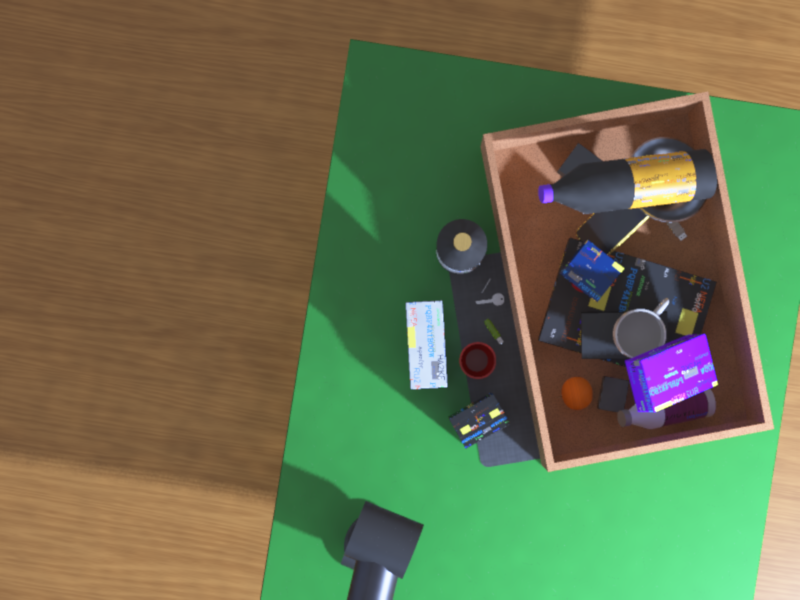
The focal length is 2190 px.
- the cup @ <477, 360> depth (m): 4.03
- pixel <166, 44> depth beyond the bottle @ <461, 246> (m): 1.01
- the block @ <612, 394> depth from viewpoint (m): 3.99
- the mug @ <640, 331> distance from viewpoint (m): 3.93
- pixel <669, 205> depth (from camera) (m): 3.92
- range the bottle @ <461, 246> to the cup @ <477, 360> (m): 0.37
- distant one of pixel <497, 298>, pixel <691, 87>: pixel <691, 87>
